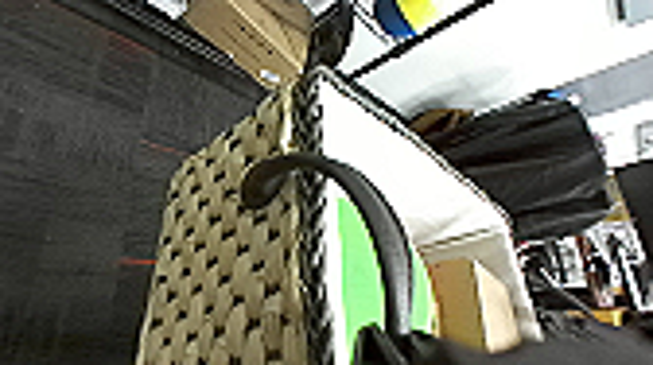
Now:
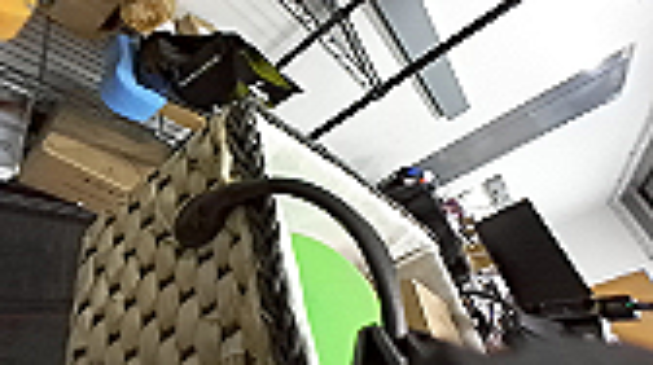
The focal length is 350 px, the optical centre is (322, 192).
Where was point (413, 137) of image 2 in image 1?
[570, 49]
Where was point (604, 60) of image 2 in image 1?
out of view
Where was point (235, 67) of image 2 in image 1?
out of view
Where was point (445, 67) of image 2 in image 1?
out of view
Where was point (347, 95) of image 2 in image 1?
out of view
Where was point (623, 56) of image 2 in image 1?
out of view
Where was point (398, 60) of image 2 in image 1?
out of view
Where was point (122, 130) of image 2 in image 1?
out of view
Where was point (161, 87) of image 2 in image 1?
out of view
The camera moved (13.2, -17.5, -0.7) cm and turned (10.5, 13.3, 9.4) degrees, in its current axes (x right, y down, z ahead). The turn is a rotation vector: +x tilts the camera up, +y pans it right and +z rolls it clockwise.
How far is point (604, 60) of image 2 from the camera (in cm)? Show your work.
Match in image 1: out of view, so can't triangulate
Depth by eye: about 170.8 cm
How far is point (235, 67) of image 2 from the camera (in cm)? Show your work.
Match in image 1: out of view, so can't triangulate
Depth by eye: about 74.1 cm
